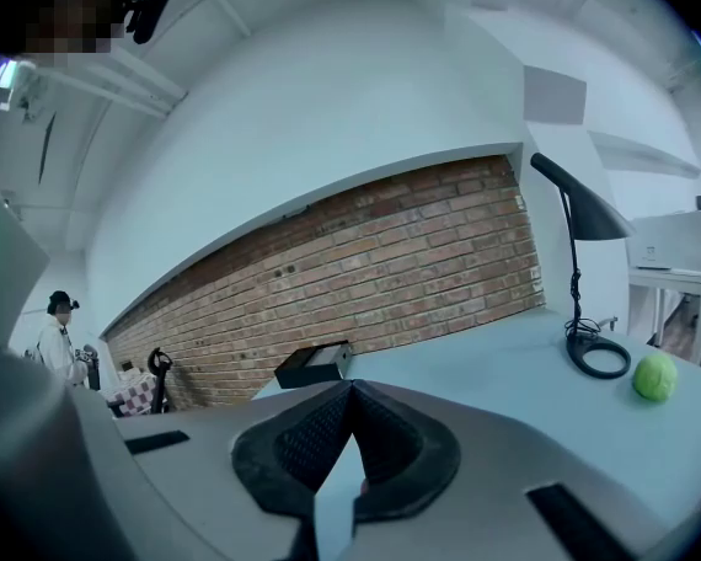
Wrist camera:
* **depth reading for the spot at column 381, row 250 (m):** 0.71
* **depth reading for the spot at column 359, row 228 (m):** 0.72
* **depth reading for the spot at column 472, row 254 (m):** 0.64
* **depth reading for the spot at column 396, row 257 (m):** 0.70
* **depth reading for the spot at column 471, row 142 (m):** 0.50
